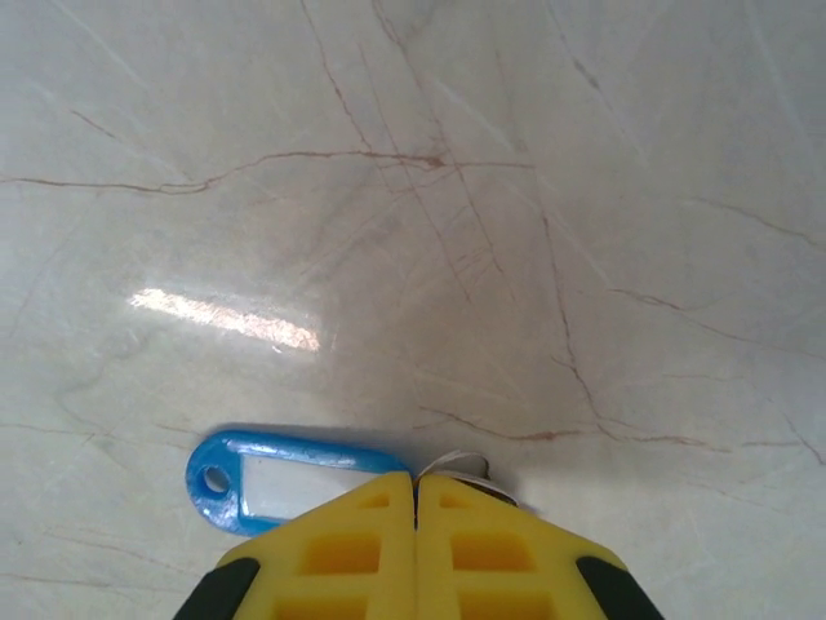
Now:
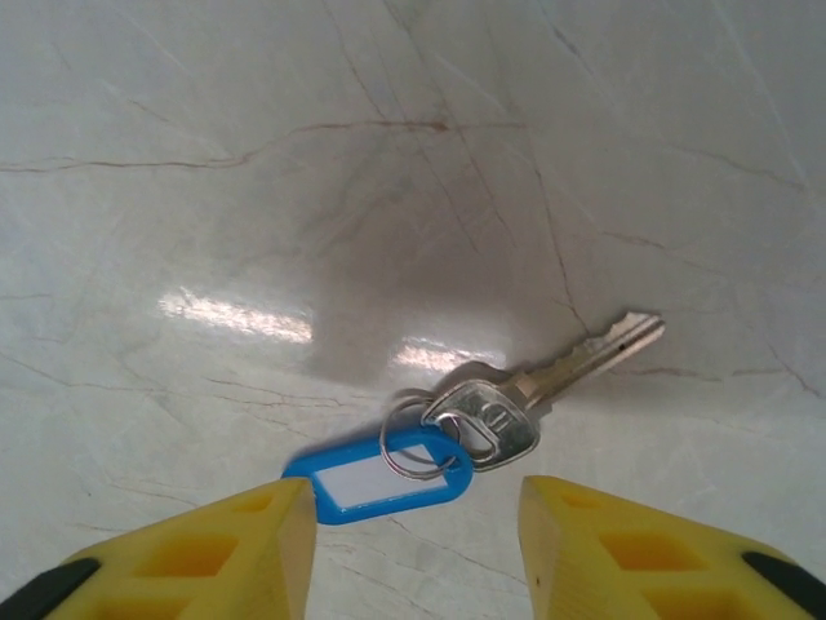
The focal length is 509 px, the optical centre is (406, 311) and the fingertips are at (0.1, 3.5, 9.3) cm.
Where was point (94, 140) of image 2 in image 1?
[26, 153]
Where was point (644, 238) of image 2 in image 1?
[659, 298]
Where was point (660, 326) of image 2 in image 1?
[669, 392]
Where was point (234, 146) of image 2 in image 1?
[194, 169]
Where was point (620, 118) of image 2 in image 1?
[642, 164]
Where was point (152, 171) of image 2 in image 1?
[96, 192]
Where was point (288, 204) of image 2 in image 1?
[256, 239]
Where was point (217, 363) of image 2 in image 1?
[170, 409]
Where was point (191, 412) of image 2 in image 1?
[140, 460]
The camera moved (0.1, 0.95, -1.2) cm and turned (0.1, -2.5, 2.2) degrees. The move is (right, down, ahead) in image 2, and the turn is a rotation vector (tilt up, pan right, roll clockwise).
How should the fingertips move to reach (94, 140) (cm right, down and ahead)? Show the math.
In image 1: (26, 153)
Lens distortion: small
Without the rotation = (26, 153) rotated by (-0.1, 2.5, -2.2) degrees = (54, 173)
Disparity in x = 54 - 94 = -40 px
Pixels from centre = 54 - 406 = -352 px
Depth = (focal length × move right - pixels from centre × move ahead) / disparity = (509 × 0.1 - (-352) × (-1.2)) / (-40) = (50.9 - 422.4) / (-40) = -371.5 / (-40) = 9.3 cm
Right of the camera = (x - centre x) × depth / focal length = (94 - 406) × 9.3 / 509 = -5.7 cm
Down from the camera = (y - centre y) × depth / focal length = (140 - 311) × 9.3 / 509 = -3.1 cm
From the fingertips = (right, down, depth) - fingertips = (-5.7, -3.1, 9.3) - (0.1, 3.5, 9.3) = (-5.8, -6.6, 0.0) cm
Is that point where the fingertips would close? no
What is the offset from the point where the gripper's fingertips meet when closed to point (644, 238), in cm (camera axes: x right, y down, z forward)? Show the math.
In image 1: (659, 298)
Lens distortion: small
Without the rotation = (659, 298) rotated by (-0.1, 2.5, -2.2) degrees = (687, 288)
Disparity in y = 288 - 238 = 50 px
Pixels from centre = 288 - 311 = -23 px
Depth = (focal length × move down - pixels from centre × move ahead) / disparity = (509 × 0.95 - (-23) × (-1.2)) / 50 = (483.55 - 27.6) / 50 = 455.95 / 50 = 9.1 cm
Right of the camera = (x - centre x) × depth / focal length = (644 - 406) × 9.1 / 509 = 4.3 cm
Down from the camera = (y - centre y) × depth / focal length = (238 - 311) × 9.1 / 509 = -1.3 cm
From the fingertips = (right, down, depth) - fingertips = (4.3, -1.3, 9.1) - (0.1, 3.5, 9.3) = (4.2, -4.8, -0.2) cm
Is that point where the fingertips would close? no
